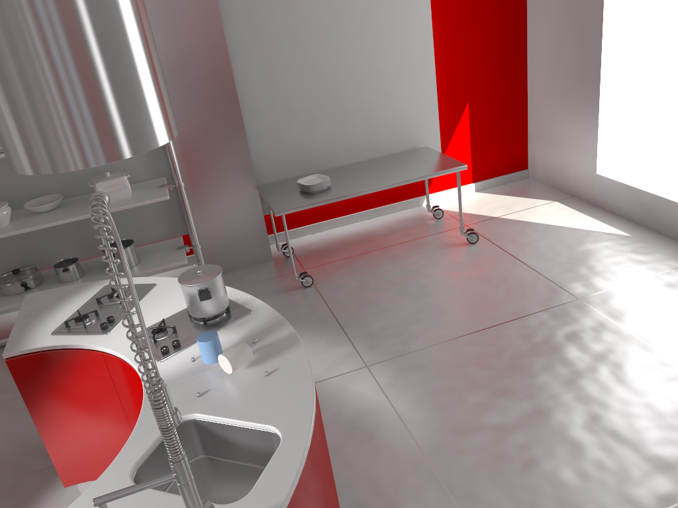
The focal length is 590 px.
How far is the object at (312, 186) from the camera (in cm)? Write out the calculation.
Edges: (297, 185), (330, 183)
True size ≈ 25.4 cm
Size in the image = √((330 − 297)² + (185 − 183)²) = 33 px
Distance from the camera = focal length × true size ÷ size in the image = 590 × 25.4 ÷ 33 = 454.1 cm
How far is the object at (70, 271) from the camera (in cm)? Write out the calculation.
Edges: (56, 274), (81, 265)
True size ≈ 19.7 cm
Size in the image = √((81 − 56)² + (274 − 265)²) = 27 px
Distance from the camera = focal length × true size ÷ size in the image = 590 × 19.7 ÷ 27 = 430.5 cm
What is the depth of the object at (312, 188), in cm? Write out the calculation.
Edges: (298, 188), (330, 187)
True size ≈ 24.8 cm
Size in the image = √((330 − 298)² + (188 − 187)²) = 32 px
Distance from the camera = focal length × true size ÷ size in the image = 590 × 24.8 ÷ 32 = 457.2 cm
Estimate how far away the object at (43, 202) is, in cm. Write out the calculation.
Edges: (24, 208), (63, 197)
True size ≈ 29.1 cm
Size in the image = √((63 − 24)² + (208 − 197)²) = 41 px
Distance from the camera = focal length × true size ÷ size in the image = 590 × 29.1 ÷ 41 = 418.8 cm
